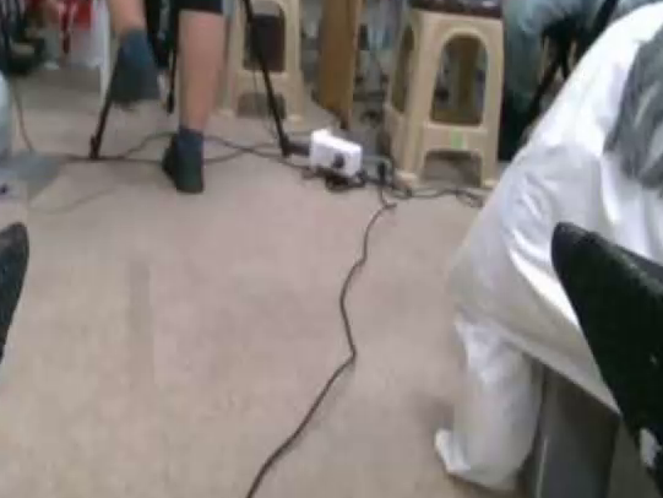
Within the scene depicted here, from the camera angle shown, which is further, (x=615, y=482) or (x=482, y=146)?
(x=482, y=146)

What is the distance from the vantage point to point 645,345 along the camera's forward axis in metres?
0.103

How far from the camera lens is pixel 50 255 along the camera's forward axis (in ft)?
4.239

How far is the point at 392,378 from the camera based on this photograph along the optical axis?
112.2cm

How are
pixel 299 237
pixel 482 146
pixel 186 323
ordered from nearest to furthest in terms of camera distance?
1. pixel 186 323
2. pixel 299 237
3. pixel 482 146

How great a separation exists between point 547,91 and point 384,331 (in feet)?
5.221

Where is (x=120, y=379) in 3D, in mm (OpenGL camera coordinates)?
(-360, -168, -991)

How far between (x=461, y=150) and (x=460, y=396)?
127.0 cm

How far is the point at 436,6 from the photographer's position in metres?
2.092

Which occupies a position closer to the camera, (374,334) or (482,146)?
(374,334)

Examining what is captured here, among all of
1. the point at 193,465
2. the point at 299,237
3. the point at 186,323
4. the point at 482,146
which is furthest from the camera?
the point at 482,146

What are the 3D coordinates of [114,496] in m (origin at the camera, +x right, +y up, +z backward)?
(-0.296, -0.254, -0.791)

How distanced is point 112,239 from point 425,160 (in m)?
1.129

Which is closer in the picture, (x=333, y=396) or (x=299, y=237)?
(x=333, y=396)

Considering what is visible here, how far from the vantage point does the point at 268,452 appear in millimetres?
912

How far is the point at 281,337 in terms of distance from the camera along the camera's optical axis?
1.178 metres

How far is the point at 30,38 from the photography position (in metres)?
2.692

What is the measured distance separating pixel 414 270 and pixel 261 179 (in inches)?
23.93

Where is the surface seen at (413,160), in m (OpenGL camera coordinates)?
(0.268, 0.227, -2.076)

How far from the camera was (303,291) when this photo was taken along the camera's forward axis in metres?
1.342

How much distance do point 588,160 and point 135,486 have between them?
2.169 ft

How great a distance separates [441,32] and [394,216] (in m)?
0.579

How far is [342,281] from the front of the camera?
1402 millimetres
